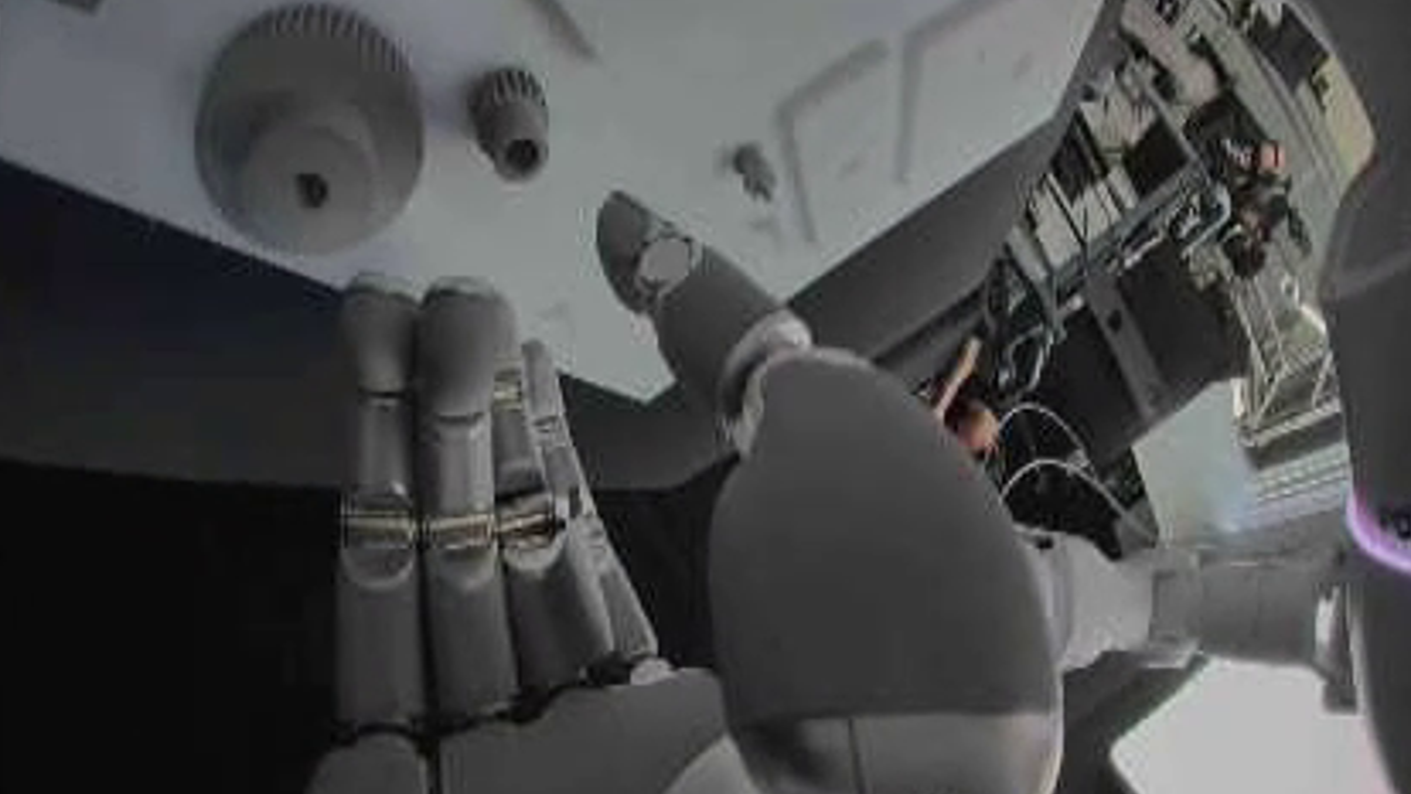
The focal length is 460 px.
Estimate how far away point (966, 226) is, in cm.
38.6
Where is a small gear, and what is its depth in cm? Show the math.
Location: (509, 114)
Edges: (507, 69), (507, 178)
Size in the image = 178 − 69 = 109 px
Actual size ≈ 2.5 cm
Depth = focal length × actual size ÷ size in the image = 460 × 2.5 ÷ 109 = 10.6 cm
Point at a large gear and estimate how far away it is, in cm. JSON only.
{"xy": [305, 120], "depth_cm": 7.2}
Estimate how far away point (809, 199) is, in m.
0.224
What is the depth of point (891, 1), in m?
0.130
